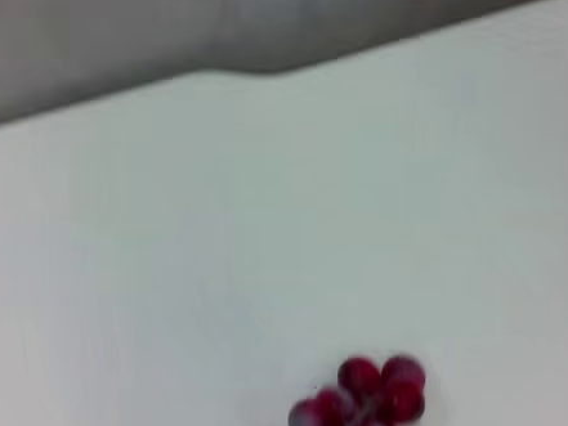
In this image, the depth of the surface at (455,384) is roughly 36 cm.
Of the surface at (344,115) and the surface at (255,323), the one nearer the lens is the surface at (255,323).
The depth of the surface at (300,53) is 53 cm.
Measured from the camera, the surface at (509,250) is 41 cm away.
